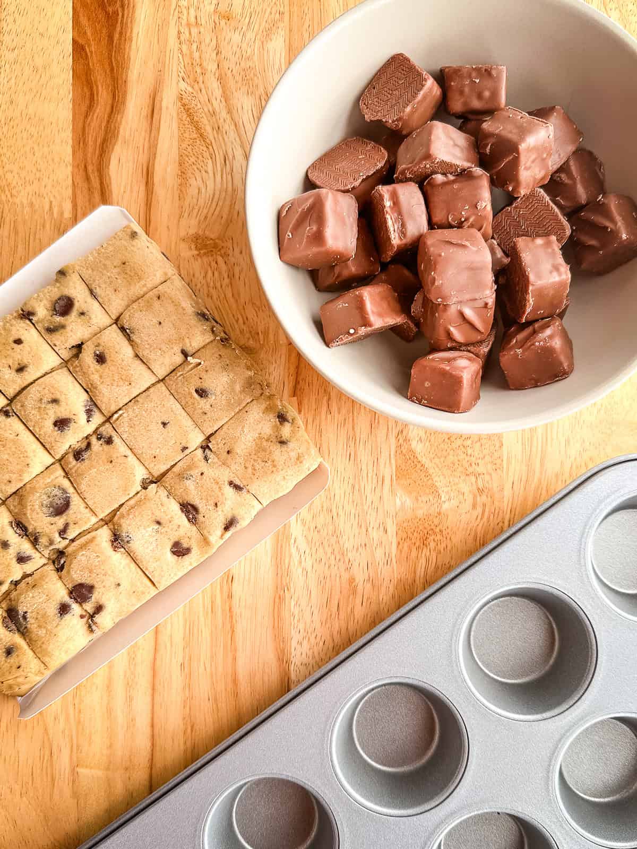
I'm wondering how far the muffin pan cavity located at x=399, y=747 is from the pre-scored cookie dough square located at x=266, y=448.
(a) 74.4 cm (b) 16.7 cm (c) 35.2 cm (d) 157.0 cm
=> b
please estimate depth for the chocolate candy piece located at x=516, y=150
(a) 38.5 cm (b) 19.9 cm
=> a
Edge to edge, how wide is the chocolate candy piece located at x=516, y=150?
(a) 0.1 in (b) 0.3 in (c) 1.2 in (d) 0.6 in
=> c
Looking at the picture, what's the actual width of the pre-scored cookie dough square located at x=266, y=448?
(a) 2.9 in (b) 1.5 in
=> b
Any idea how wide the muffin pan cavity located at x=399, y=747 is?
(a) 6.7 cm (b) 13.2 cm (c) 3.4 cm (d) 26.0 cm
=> a
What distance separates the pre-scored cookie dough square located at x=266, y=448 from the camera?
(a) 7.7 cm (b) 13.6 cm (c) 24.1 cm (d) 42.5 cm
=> d
